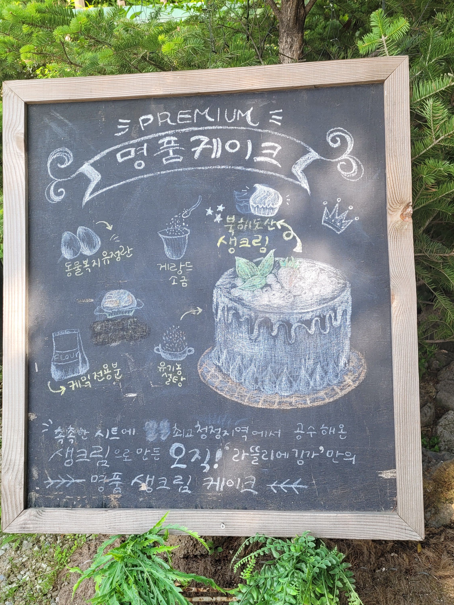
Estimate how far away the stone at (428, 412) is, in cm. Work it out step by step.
Opposite edges: (428, 402), (429, 426)
True size ≈ 10.0 cm
Size in pixels = √((429 - 428)² + (426 - 402)²) = 24 px
Focal length ≈ 610 px
Distance = focal length × true size / size in pixels = 610 × 10.0 / 24 = 254.2 cm
